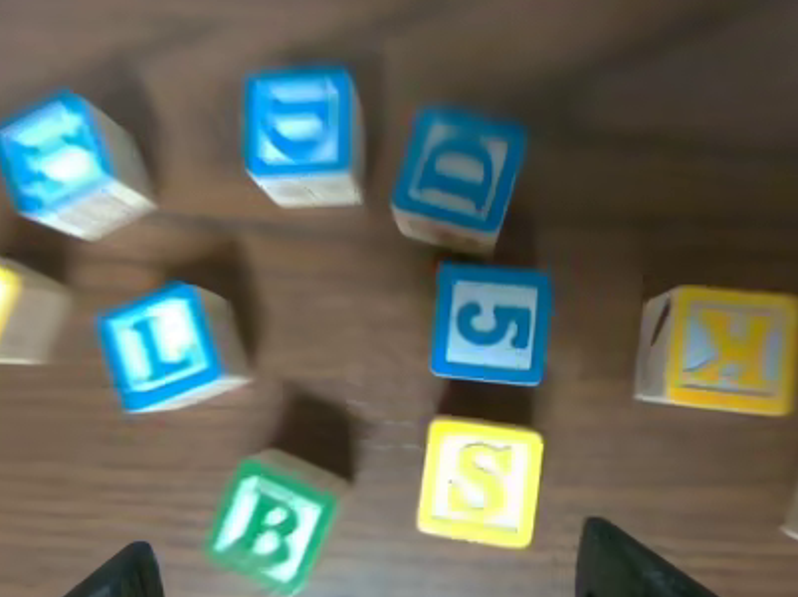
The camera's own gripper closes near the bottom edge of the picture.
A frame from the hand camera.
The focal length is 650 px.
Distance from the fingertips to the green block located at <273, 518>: 0.09 metres.
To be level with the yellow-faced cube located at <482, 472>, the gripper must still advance 0.07 metres.
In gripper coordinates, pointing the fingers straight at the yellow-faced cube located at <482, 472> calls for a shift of 0.03 metres to the right and 0.03 metres down.
